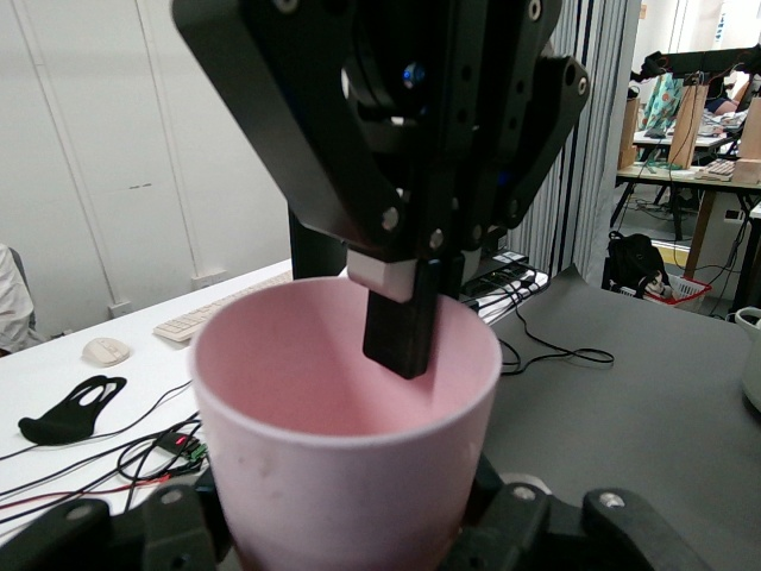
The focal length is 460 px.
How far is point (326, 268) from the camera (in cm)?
84.9
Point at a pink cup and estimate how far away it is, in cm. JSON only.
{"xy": [345, 460], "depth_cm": 8.3}
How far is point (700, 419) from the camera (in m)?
0.688
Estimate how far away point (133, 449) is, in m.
0.696
